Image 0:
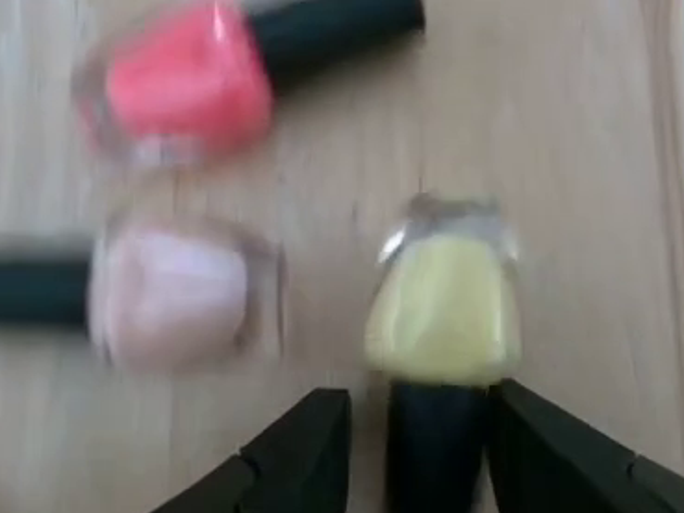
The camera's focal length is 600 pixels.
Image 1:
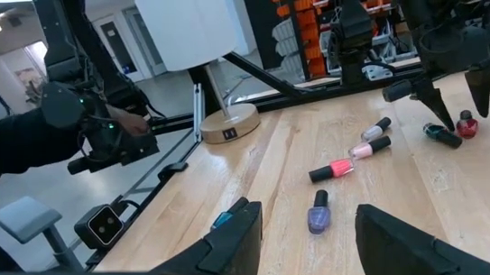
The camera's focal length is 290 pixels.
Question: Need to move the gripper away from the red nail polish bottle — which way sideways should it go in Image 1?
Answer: Left.

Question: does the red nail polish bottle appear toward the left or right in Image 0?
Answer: Left.

